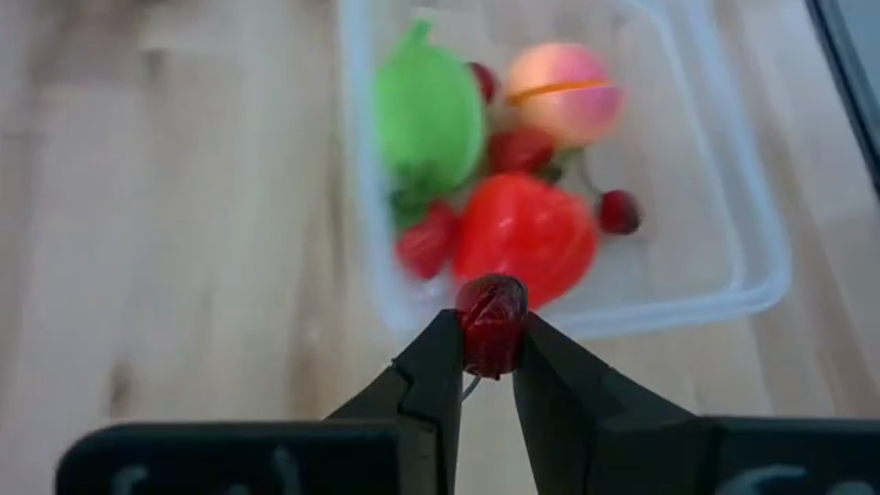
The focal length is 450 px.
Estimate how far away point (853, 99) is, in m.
0.331
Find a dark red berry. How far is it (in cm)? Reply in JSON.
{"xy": [491, 305], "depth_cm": 9.5}
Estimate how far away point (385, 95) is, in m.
0.182
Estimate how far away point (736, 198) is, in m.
0.272
